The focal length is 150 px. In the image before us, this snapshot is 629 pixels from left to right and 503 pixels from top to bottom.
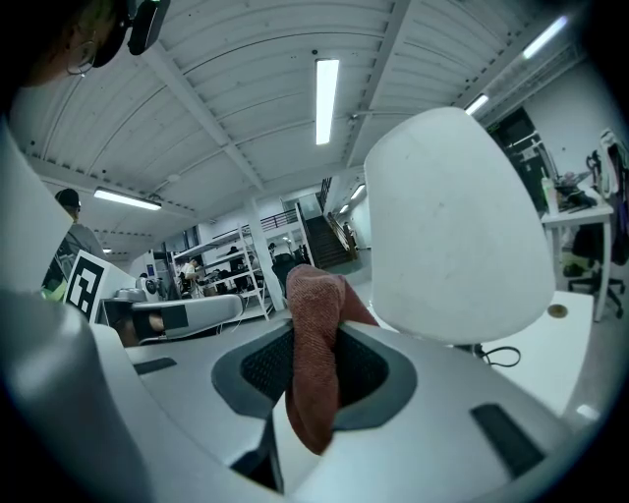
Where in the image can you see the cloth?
[314, 355]

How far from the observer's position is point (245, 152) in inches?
80.94

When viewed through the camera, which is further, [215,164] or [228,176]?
[228,176]

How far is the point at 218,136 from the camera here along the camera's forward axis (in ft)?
4.449

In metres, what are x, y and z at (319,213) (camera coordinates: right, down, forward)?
(0.144, -1.291, 5.603)

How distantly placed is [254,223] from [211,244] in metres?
1.025

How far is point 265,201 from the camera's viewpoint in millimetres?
5860

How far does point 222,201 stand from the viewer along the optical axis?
3.139 meters

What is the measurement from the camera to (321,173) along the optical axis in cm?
318.9

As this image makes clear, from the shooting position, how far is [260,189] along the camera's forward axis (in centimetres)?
301.5

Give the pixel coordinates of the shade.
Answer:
[457, 227]

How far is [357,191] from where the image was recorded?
442.9 cm

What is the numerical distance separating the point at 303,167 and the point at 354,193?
83.95 inches

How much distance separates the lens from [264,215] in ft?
19.026

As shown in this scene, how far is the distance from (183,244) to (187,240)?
0.778ft

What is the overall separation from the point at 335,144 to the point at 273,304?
3471 millimetres

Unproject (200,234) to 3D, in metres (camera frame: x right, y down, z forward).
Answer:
(-4.502, -0.503, 4.897)

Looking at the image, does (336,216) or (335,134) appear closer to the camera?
(335,134)

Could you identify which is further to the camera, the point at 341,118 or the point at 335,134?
the point at 335,134
